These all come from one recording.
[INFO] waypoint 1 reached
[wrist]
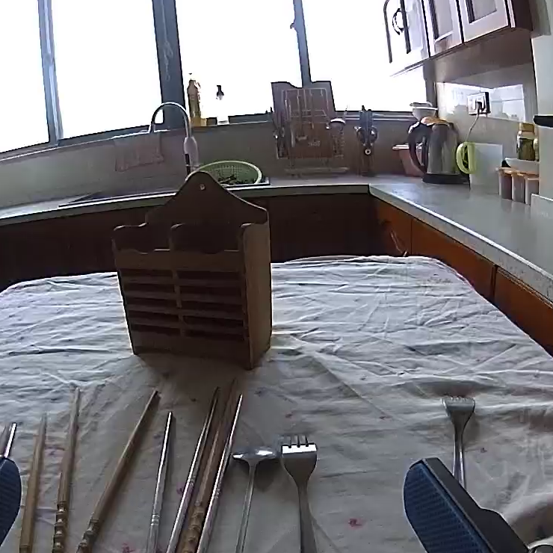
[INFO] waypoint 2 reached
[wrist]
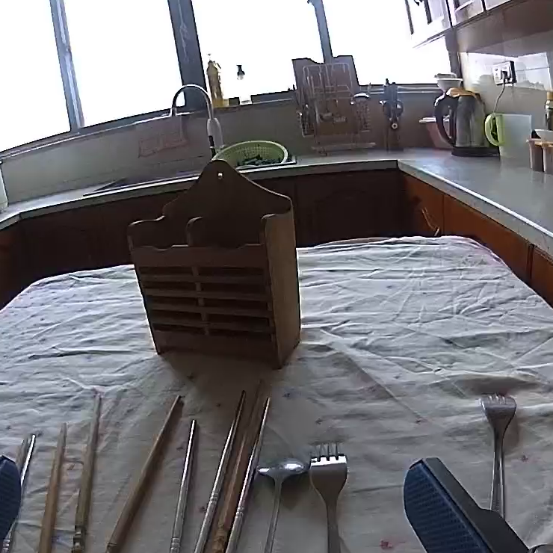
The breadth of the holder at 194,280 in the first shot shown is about 0.16 m.
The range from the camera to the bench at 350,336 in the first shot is 0.49 m.
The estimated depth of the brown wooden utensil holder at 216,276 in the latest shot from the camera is 0.42 m.
